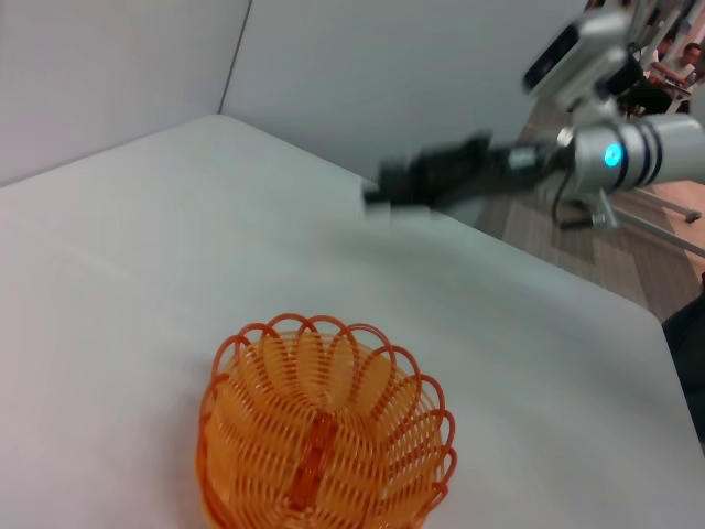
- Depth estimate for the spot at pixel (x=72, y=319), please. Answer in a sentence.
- The z-distance from the camera to the spot at pixel (x=72, y=319) is 411 mm.
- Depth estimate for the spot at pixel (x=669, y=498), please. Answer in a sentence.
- The z-distance from the camera to the spot at pixel (x=669, y=498) is 470 mm.
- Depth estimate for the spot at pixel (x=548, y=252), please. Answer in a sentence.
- The z-distance from the camera to the spot at pixel (x=548, y=252) is 2588 mm.
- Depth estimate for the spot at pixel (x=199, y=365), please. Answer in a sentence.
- The z-distance from the camera to the spot at pixel (x=199, y=365) is 415 mm.
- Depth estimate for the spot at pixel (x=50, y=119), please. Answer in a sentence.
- The z-distance from the camera to the spot at pixel (x=50, y=119) is 533 mm.
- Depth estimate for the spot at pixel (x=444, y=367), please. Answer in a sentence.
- The z-distance from the camera to the spot at pixel (x=444, y=367) is 512 mm.
